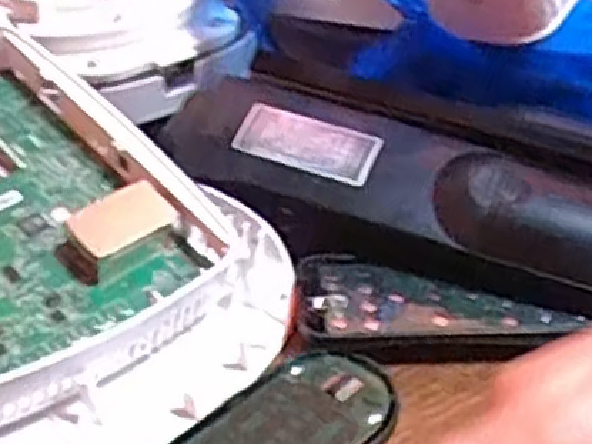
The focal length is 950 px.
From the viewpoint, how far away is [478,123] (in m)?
0.38

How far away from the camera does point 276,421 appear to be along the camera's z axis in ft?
0.98

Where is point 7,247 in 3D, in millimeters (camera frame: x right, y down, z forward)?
(-107, 10, 346)

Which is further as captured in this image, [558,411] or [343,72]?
[343,72]

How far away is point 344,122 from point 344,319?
83 mm

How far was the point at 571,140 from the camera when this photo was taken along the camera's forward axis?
0.36 metres

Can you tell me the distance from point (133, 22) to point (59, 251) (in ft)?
0.43

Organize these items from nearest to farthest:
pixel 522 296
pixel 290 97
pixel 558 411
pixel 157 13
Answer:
pixel 558 411 < pixel 522 296 < pixel 290 97 < pixel 157 13

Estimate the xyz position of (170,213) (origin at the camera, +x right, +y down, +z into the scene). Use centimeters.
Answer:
(-4.6, -0.3, 34.8)

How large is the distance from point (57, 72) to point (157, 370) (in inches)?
5.39

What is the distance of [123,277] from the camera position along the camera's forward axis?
34.4 centimetres

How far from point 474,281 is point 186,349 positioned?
0.351ft

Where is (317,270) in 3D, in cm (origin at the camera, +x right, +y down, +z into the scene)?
(0.8, 1.8, 35.5)

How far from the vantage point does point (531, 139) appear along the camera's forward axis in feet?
1.20

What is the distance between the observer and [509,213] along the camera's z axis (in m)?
0.35

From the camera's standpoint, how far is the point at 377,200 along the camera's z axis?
355mm

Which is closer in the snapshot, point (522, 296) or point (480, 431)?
point (480, 431)

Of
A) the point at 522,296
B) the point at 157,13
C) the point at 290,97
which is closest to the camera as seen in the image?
the point at 522,296

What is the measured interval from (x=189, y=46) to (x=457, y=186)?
149mm

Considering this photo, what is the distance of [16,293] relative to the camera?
13.10 inches

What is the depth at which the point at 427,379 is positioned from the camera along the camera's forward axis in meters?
0.34

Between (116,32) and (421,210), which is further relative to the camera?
(116,32)

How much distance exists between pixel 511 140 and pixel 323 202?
0.07 metres
